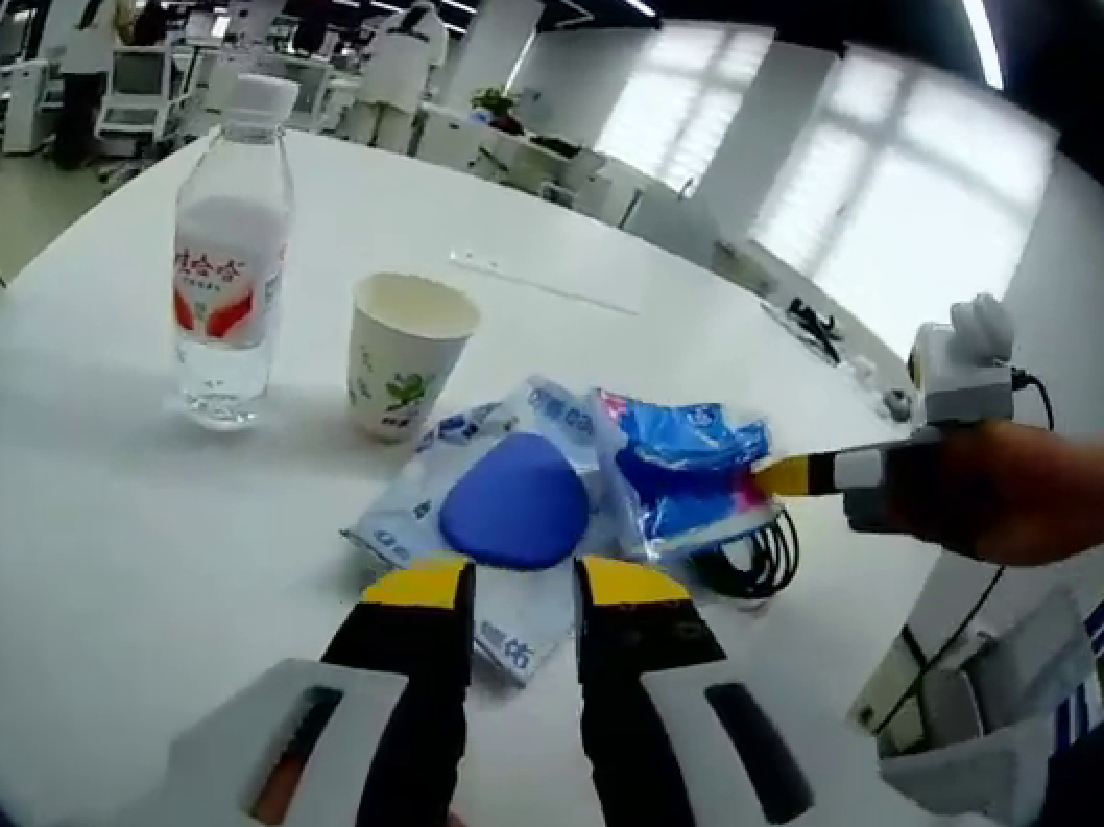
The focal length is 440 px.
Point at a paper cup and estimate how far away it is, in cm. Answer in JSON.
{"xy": [395, 381], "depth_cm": 22.6}
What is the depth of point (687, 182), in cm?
329.4
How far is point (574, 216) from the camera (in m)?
1.18
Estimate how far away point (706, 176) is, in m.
3.11
